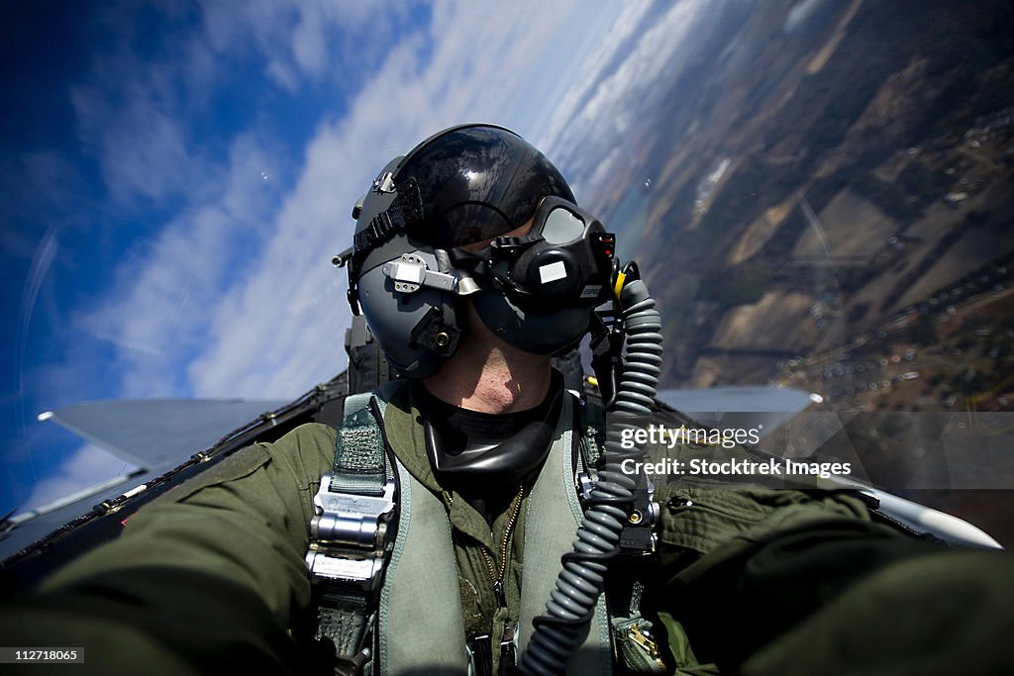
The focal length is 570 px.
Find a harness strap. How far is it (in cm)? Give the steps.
Pixel: (353, 533)
Opposite edges: (343, 673), (363, 393)
Size in the image = √((363 - 343)² + (673 - 393)²) = 281 px
Actual size ≈ 24.8 cm
Depth = focal length × actual size / size in the image = 570 × 24.8 / 281 = 50.3 cm
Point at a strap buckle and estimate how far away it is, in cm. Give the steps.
Pixel: (350, 534)
Opposite edges: (342, 581), (355, 494)
Size in the image = √((355 - 342)² + (581 - 494)²) = 88 px
Actual size ≈ 7.7 cm
Depth = focal length × actual size / size in the image = 570 × 7.7 / 88 = 49.9 cm
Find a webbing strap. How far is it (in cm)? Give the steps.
Pixel: (359, 455)
Opposite edges: (351, 397), (357, 494)
Size in the image = √((357 - 351)² + (494 - 397)²) = 97 px
Actual size ≈ 9.4 cm
Depth = focal length × actual size / size in the image = 570 × 9.4 / 97 = 55.2 cm
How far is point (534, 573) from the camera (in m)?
0.536
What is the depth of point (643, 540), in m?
0.522
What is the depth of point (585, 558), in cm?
50.8
